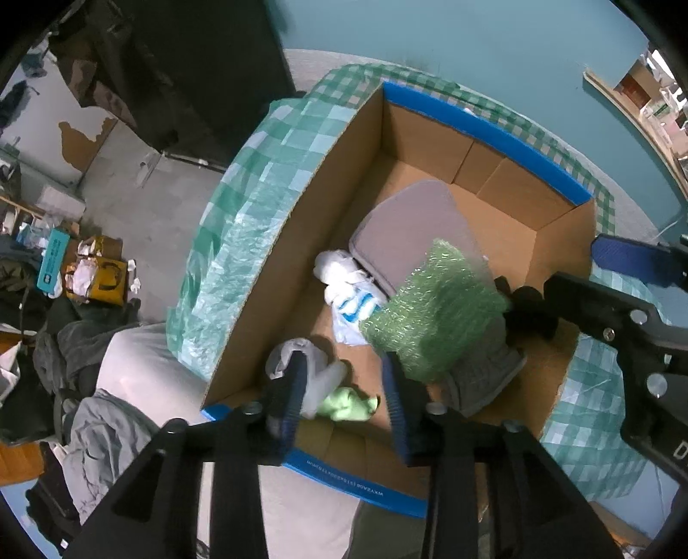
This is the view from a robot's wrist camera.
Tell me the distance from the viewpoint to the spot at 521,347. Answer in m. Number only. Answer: 0.197
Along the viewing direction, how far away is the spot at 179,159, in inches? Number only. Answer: 45.0
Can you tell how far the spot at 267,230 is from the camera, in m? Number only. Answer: 0.280
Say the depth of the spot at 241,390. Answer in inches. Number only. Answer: 8.2
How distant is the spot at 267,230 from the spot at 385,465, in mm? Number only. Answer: 265
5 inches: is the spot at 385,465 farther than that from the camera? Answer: Yes
